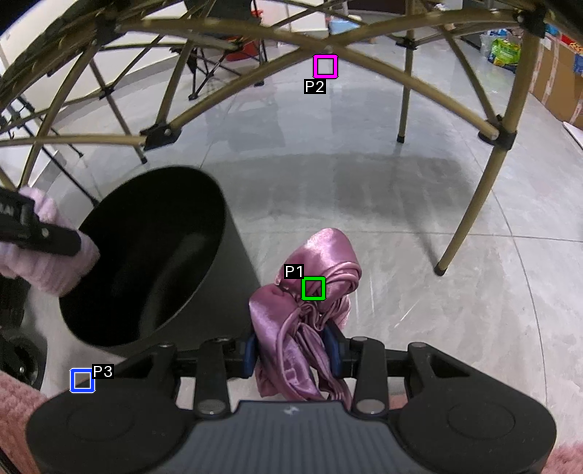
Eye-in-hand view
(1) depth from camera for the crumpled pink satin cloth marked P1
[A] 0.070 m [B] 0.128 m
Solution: [B]
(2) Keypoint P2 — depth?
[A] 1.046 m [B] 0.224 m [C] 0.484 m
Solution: [A]
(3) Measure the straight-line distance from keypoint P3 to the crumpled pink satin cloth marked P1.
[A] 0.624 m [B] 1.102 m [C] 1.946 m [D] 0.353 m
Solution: [A]
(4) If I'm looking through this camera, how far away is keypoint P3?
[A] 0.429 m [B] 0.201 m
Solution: [A]
